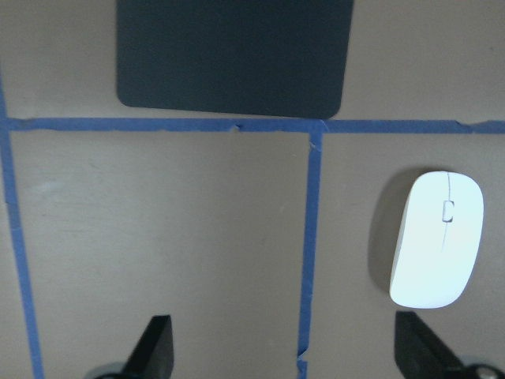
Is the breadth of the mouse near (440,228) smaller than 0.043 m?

No

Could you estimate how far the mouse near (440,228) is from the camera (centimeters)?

About 27.2 cm

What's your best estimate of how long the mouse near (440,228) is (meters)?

About 0.110 m

